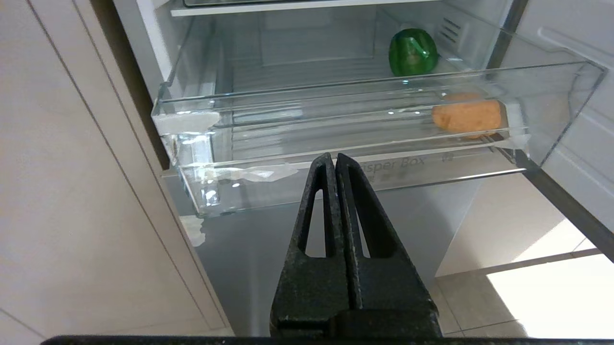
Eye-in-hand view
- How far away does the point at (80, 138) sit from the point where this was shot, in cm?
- Approx. 54.5 cm
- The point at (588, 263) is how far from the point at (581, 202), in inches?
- Approx. 44.5 in
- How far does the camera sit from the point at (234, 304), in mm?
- Approx. 810 mm
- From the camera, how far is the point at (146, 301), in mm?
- Approx. 889 mm
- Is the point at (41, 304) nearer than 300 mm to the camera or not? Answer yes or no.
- No
